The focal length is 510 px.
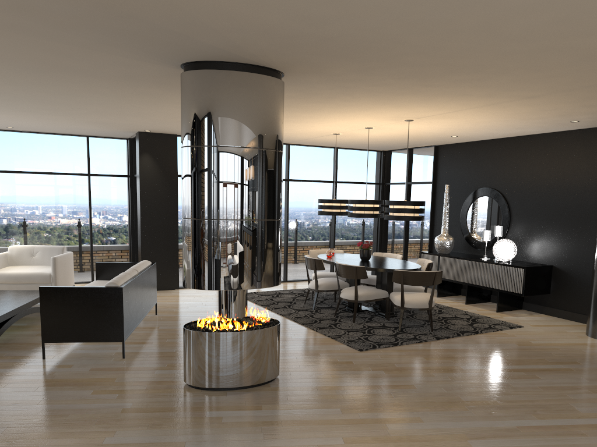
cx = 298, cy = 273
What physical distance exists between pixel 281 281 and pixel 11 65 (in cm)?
662

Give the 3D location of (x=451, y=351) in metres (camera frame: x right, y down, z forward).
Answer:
(1.73, 0.89, 5.82)

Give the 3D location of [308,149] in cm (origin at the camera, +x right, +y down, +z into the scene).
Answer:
(20, -247, 1026)

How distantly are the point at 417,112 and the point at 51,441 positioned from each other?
5163mm

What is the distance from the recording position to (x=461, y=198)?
364 inches

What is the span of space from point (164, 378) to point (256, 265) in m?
1.41

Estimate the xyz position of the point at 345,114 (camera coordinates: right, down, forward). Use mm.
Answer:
(593, -1997, 6502)

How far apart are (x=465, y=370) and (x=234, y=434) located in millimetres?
2616

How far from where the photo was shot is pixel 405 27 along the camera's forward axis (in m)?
3.18

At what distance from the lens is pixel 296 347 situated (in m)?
5.83

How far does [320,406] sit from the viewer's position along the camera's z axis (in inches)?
165

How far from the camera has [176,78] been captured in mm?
4713

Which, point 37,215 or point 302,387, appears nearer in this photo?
point 302,387

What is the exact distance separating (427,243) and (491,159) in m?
2.09

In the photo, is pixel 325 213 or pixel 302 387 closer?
pixel 302 387

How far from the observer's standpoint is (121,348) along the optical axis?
566 cm

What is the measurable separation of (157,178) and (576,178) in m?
6.59

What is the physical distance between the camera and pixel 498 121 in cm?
679

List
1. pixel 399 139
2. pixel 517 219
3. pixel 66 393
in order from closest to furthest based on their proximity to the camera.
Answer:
1. pixel 66 393
2. pixel 517 219
3. pixel 399 139

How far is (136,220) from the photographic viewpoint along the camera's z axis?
32.4 feet

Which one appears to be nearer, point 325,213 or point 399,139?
point 325,213

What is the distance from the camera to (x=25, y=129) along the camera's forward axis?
343 inches

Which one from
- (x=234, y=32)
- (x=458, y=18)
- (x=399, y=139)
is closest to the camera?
(x=458, y=18)
